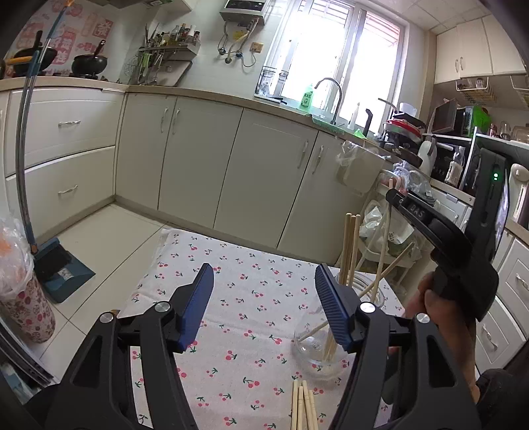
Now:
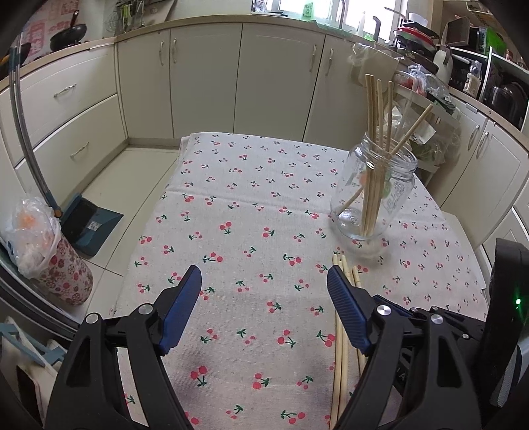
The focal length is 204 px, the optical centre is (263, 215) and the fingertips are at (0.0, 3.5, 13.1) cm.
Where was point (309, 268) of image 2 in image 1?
[267, 391]
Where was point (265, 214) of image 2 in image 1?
[230, 336]
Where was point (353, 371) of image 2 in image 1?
out of view
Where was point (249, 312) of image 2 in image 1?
[207, 422]
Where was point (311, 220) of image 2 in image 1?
[274, 345]
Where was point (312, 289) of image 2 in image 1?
[267, 409]
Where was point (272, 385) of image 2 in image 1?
out of view
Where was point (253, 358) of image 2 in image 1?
out of view
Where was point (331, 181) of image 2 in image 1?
[300, 302]
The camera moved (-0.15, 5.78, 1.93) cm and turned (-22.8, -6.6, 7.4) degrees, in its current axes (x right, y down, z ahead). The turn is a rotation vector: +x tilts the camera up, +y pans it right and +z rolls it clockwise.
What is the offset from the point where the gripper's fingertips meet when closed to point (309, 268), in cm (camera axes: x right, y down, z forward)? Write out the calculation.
Same point in image 1: (267, 391)
Lens distortion: too large to triangulate
Depth ≈ 20.0 cm
Right of the camera ≈ 4.8 cm
Down from the camera ≈ 5.5 cm
From the fingertips = (right, down, depth) − fingertips = (4.8, 5.5, 20.0) − (0.0, 3.5, 13.1) = (4.8, 2.0, 6.9) cm
If I closed now, would that point be between the fingertips? no
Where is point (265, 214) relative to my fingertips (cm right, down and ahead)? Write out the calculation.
Same point in image 1: (230, 336)
Lens distortion: too large to triangulate
Depth ≈ 24.5 cm
Right of the camera = (x − centre x) × depth ÷ focal length = (265 − 263) × 24.5 ÷ 204 = 0.2 cm
Down from the camera = (y − centre y) × depth ÷ focal length = (214 − 215) × 24.5 ÷ 204 = -0.1 cm
From the fingertips = (right, down, depth) − fingertips = (0.2, -0.1, 24.5) − (0.0, 3.5, 13.1) = (0.2, -3.6, 11.4) cm
If I closed now, would that point be between the fingertips? no
